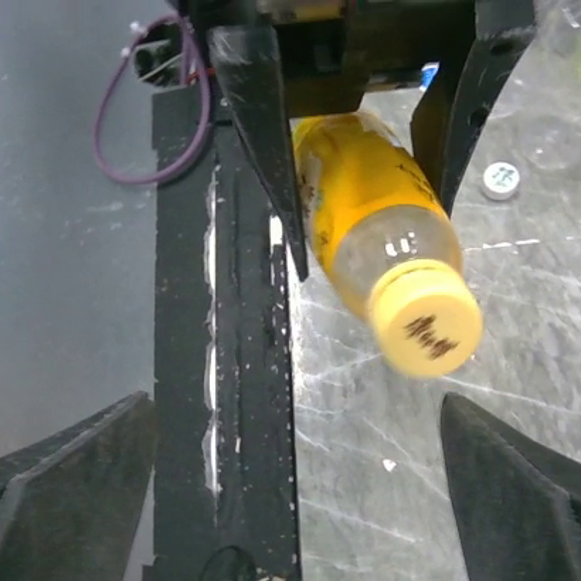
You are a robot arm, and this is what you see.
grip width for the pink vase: No pink vase visible.
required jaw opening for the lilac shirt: Not in the image.
